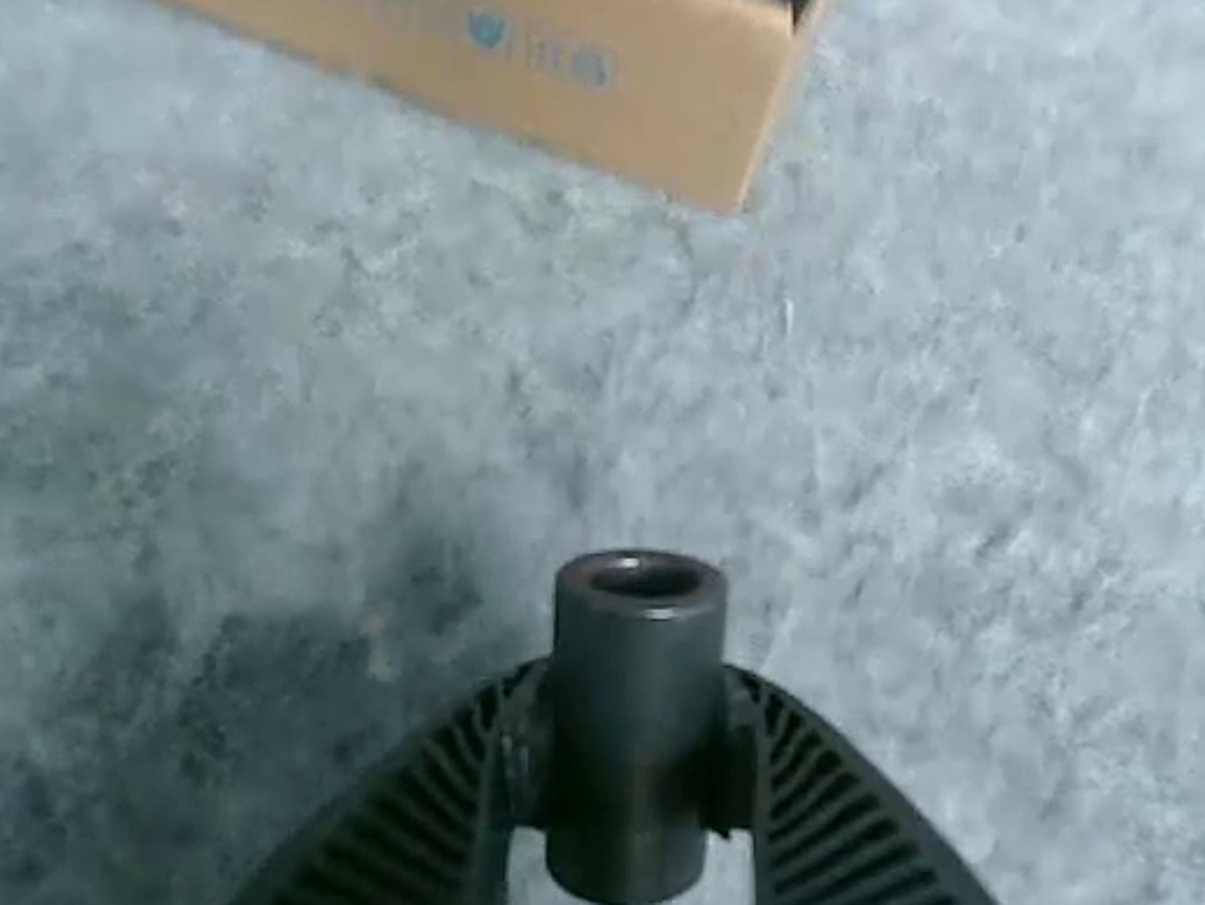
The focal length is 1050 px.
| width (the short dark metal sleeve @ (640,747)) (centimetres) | 1.9 |
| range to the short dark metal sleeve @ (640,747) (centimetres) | 10.9 |
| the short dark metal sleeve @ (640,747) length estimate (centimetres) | 3.9 |
